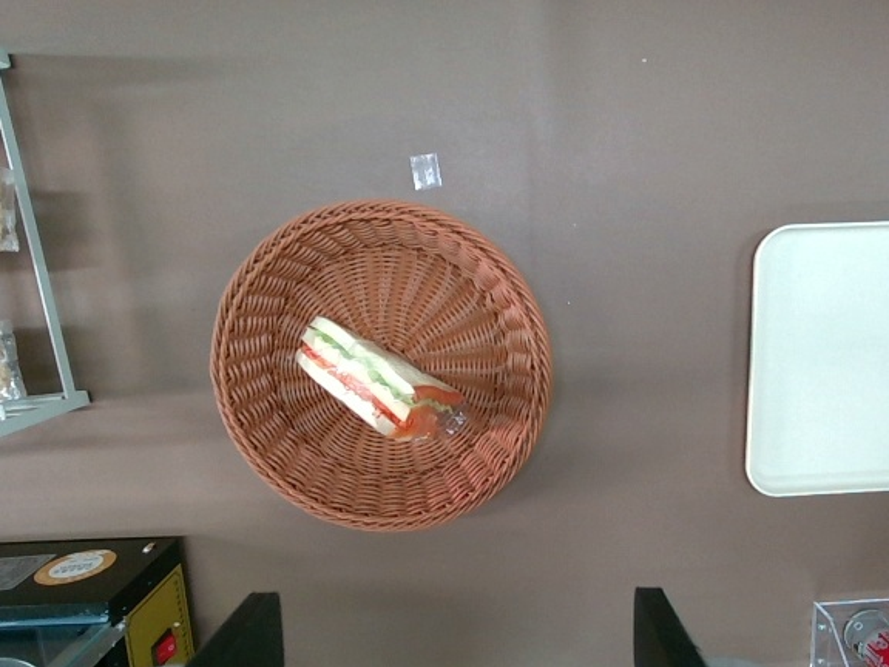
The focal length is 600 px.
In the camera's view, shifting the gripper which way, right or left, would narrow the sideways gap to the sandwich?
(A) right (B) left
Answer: (B) left
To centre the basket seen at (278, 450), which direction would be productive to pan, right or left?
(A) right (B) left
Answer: (B) left
